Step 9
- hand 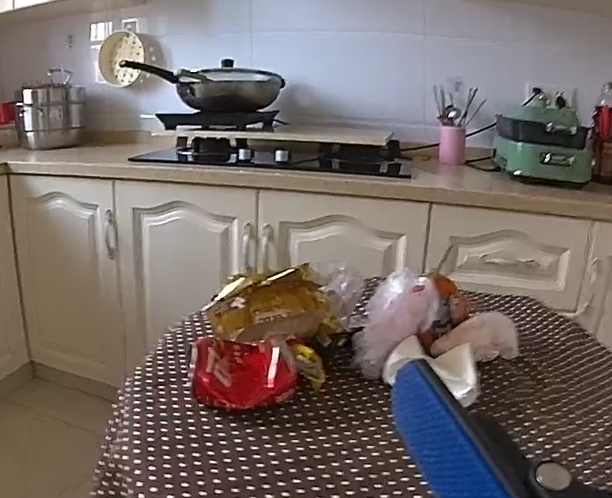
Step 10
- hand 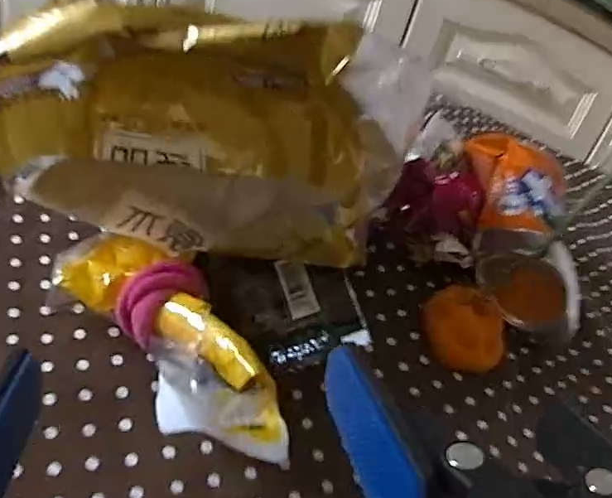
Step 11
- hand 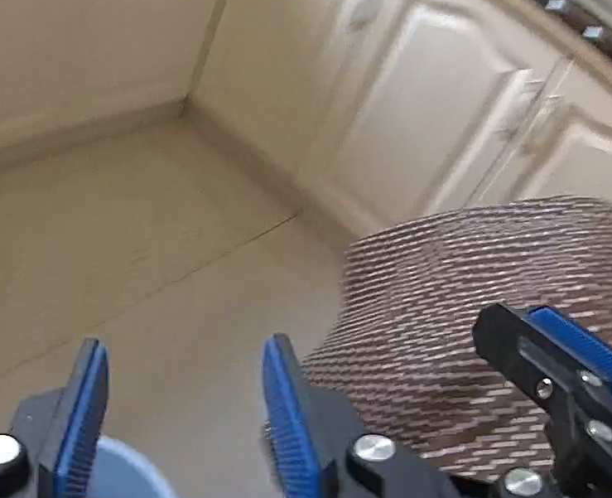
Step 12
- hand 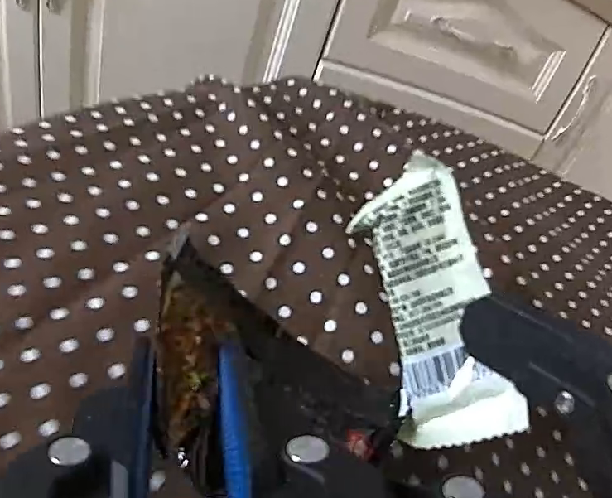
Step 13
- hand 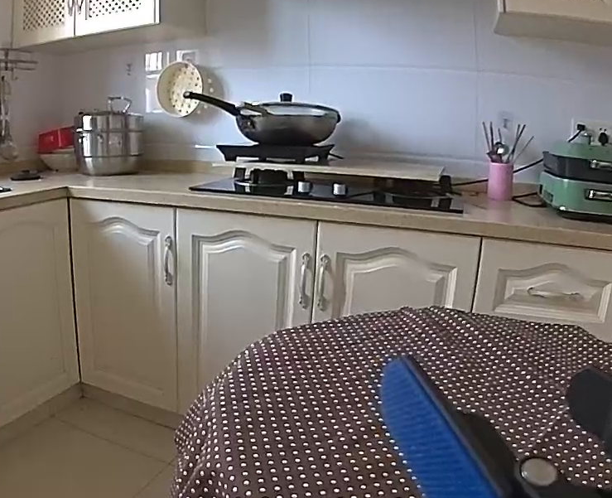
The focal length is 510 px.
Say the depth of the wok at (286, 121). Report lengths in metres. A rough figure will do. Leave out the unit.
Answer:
1.5
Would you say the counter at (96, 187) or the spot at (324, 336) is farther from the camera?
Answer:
counter at (96, 187)
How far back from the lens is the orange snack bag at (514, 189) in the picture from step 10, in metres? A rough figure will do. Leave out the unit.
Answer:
0.2
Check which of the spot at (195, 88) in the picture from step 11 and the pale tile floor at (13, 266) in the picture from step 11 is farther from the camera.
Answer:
spot at (195, 88) in the picture from step 11
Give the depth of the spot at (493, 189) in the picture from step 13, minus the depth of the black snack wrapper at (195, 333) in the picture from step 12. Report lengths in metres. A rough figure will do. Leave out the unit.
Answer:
1.4
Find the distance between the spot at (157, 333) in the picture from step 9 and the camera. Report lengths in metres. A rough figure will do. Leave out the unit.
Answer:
1.4
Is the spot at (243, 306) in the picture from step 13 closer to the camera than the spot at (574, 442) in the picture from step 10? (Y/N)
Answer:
N
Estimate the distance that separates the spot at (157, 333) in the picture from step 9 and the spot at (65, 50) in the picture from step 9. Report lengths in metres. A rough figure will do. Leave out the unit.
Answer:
1.3
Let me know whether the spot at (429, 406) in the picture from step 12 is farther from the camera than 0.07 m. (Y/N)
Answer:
Y
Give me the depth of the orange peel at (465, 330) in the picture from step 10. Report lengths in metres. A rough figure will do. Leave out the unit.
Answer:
0.2
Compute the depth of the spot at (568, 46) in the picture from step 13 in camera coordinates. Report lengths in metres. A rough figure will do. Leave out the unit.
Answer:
1.5
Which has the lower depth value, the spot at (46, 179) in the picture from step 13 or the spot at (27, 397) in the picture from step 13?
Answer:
spot at (27, 397) in the picture from step 13
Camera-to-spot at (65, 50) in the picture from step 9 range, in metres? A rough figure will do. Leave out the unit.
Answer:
1.8
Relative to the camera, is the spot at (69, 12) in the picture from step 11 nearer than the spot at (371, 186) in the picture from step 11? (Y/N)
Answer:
Y
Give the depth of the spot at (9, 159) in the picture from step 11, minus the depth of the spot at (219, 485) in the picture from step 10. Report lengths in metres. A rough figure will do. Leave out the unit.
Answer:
0.9
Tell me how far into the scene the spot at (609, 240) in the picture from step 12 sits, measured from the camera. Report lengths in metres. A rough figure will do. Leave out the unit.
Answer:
0.3
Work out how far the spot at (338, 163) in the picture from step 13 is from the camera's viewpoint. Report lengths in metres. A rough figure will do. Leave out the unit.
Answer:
1.5
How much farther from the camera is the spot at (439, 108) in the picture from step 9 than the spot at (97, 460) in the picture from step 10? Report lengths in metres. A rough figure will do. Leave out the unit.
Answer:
1.4
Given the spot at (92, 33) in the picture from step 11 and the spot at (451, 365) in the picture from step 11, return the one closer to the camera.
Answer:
spot at (451, 365) in the picture from step 11
